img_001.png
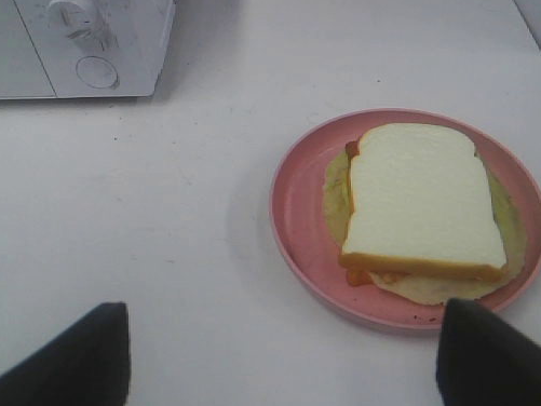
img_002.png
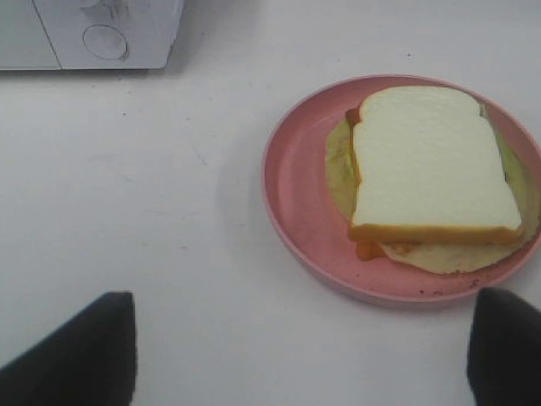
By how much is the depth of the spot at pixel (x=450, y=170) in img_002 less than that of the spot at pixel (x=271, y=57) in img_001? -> 19.2 cm
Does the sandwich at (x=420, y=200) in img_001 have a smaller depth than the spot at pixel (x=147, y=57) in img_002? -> Yep
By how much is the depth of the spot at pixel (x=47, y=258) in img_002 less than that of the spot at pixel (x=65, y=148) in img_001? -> 7.8 cm
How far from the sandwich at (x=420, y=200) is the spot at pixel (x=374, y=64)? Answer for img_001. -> 23.6 cm
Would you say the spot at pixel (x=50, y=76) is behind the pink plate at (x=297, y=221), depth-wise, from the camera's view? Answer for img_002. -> Yep
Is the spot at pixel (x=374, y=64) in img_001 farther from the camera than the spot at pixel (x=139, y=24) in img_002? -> Yep
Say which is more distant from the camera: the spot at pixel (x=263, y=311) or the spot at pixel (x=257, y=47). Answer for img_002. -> The spot at pixel (x=257, y=47)
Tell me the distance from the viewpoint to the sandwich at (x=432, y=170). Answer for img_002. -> 39.0 cm
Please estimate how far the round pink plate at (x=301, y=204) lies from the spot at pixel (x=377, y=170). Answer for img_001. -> 7.1 cm
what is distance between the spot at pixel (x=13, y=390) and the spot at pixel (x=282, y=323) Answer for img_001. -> 30.8 cm
